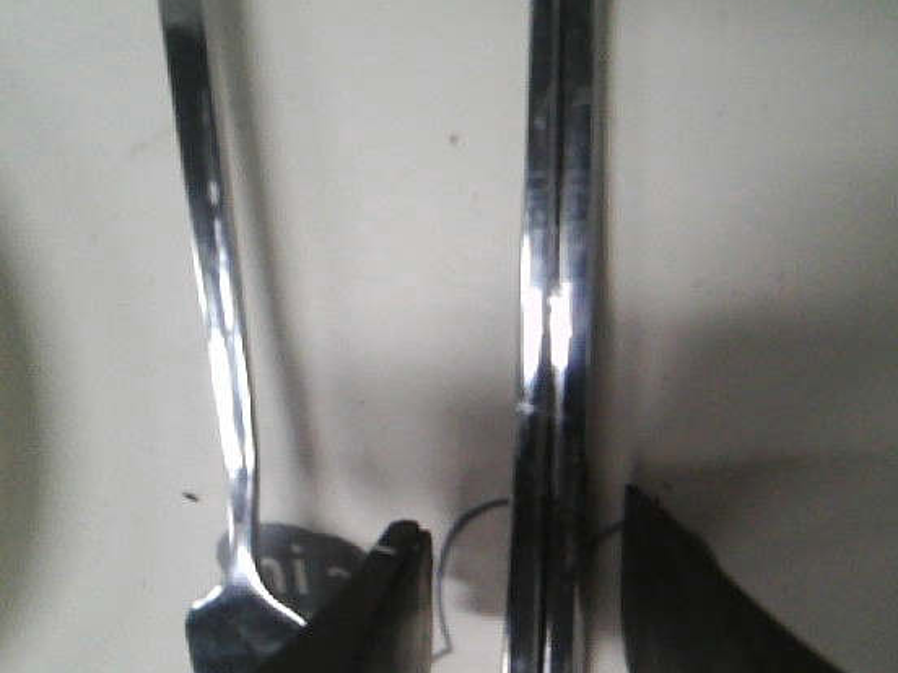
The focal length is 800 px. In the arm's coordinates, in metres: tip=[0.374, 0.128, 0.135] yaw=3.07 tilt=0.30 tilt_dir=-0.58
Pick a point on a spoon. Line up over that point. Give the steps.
Spoon: at (236, 625)
Spot straight below the gripper: (553, 544)
Error right in the image ≈ -0.052 m
Error up in the image ≈ -0.014 m
Image right, in the arm's axes = (cos(yaw), sin(yaw)) = (cos(3.07), sin(3.07)) = (-0.997, 0.072)
Image up, in the arm's axes = (-sin(yaw), cos(yaw)) = (-0.072, -0.997)
Move = error right × image right + error up × image up = -0.052 × (-0.997, 0.072) + (-0.014) × (-0.072, -0.997) = (0.053, 0.010) m
Goal = tip + move = (0.374, 0.128) + (0.053, 0.010) = (0.427, 0.138) m
Length of the move = √(0.053² + 0.010²) = 0.054 m
Lined up already (within 0.02 m)? 0.054 ≥ 0.02, so no
